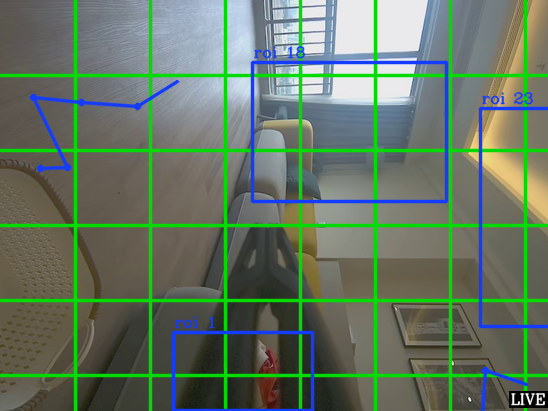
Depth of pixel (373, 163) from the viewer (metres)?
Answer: That's 4.00 meters.
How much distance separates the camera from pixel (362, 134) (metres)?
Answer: It's roughly 3.92 meters from the lens.
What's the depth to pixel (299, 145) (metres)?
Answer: About 3.06 meters from the camera.
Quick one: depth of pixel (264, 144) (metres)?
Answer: 2.59 meters.
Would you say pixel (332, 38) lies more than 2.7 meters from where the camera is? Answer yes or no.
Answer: Yes.
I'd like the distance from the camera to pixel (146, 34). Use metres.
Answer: I'd estimate 0.89 meters.
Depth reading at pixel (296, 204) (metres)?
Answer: About 2.76 meters.
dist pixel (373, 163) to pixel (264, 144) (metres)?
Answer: About 2.09 meters apart.
